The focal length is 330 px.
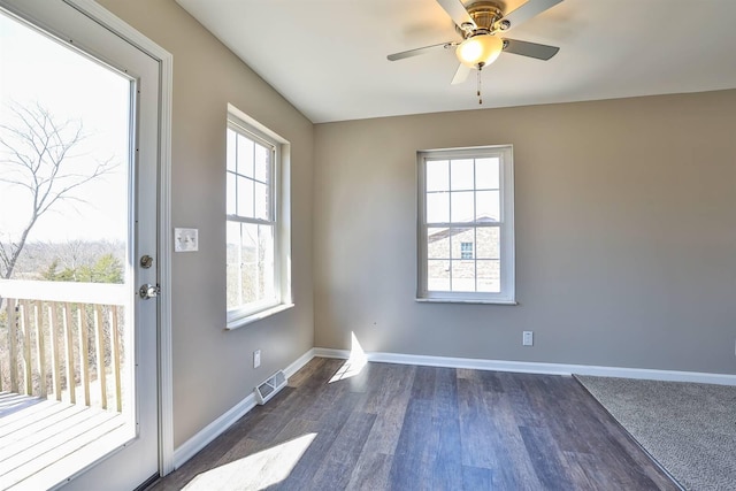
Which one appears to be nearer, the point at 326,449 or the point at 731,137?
the point at 326,449

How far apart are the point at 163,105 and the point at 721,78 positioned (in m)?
3.85

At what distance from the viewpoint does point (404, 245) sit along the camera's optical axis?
129 inches

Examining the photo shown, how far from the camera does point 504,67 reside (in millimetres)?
2371

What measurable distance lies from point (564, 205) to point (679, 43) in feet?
4.19

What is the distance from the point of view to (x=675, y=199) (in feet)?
9.15

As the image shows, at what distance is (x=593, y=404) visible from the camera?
2.40 m

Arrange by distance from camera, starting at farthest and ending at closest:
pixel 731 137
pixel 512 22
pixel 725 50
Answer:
1. pixel 731 137
2. pixel 725 50
3. pixel 512 22

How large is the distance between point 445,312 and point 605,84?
2282 mm

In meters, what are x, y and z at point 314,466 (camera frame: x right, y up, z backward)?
(-0.28, -1.16, -1.74)

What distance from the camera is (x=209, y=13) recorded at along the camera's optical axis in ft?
6.00

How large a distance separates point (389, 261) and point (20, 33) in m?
2.73

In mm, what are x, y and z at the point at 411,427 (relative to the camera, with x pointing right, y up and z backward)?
(275, -1157, -2119)

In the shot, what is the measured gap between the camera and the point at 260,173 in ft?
8.98

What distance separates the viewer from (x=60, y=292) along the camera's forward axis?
1.33 m

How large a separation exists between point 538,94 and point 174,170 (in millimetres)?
2821

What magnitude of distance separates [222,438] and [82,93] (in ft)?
6.24

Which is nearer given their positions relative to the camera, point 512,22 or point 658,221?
point 512,22

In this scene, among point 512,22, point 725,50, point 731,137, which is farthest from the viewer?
point 731,137

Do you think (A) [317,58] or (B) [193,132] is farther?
(A) [317,58]

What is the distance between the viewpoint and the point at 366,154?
3357 millimetres

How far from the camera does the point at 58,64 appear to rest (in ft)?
4.13

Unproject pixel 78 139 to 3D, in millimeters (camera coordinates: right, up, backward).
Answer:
(-1168, 427, -1344)
